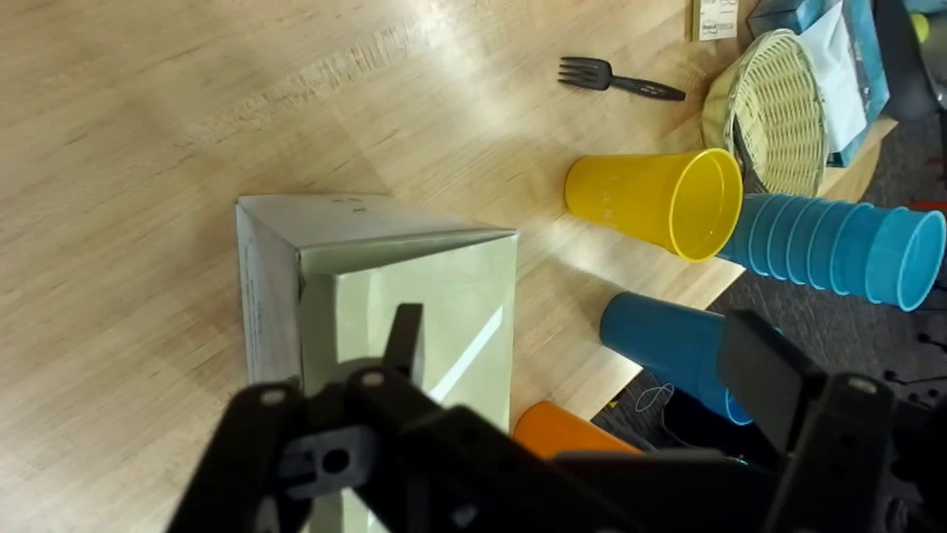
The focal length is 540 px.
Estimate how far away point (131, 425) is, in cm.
34.6
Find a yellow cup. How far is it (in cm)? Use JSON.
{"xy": [662, 197], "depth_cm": 39.4}
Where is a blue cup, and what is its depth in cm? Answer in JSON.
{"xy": [666, 334], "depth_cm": 50.0}
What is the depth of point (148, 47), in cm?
30.7
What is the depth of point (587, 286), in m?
0.545
